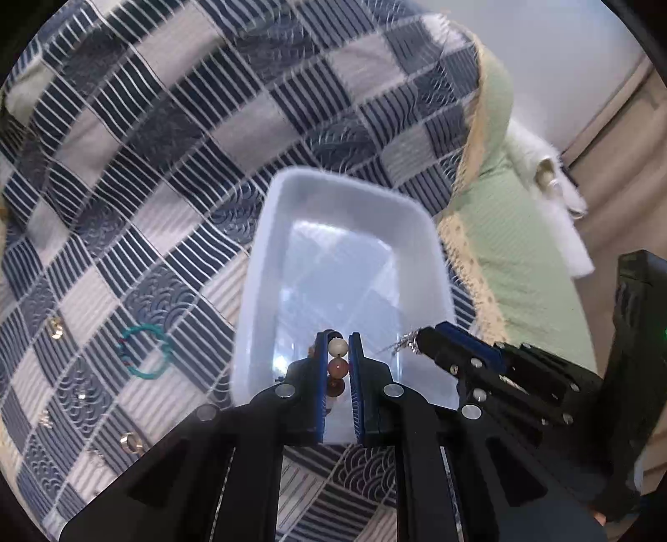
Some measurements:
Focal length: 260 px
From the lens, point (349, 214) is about thirty-three centimetres away.
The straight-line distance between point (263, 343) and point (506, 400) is twenty-one centimetres.
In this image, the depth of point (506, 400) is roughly eight centimetres.
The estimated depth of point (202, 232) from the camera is twenty-eight centimetres.
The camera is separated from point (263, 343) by twenty-three centimetres.
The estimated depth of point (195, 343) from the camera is twenty-two centimetres.
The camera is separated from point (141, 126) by seventeen centimetres.
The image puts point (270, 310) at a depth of twenty-six centimetres.
